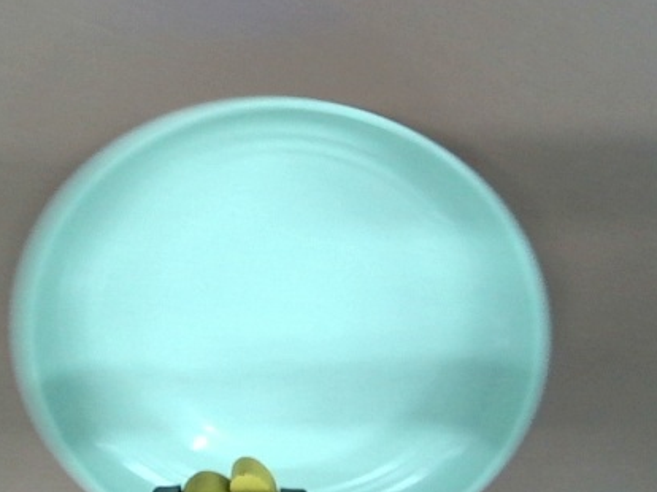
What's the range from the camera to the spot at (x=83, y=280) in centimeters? 23.2
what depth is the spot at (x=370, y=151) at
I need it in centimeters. 22.0
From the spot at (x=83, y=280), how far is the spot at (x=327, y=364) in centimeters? 10.4
